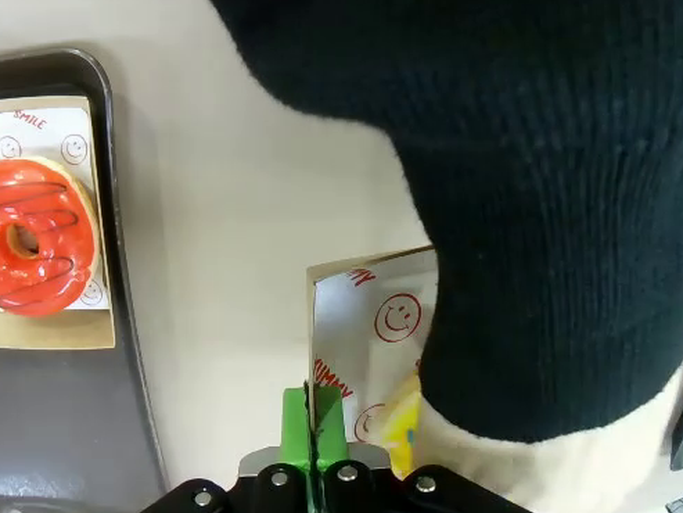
between the spot at pixel x=155, y=214 and the spot at pixel x=50, y=259 which is further from camera The spot at pixel x=155, y=214
how far away is the spot at pixel x=79, y=361 from the camera in this shot 306 mm
The spot at pixel x=238, y=266 and the spot at pixel x=54, y=151: which of them is farther from the lens? The spot at pixel x=238, y=266
the spot at pixel x=119, y=164 further than 200 mm from cam
(Y/N) Y
Tell me how far into the scene the spot at pixel x=362, y=214 sits, measured from the camera. 305 mm
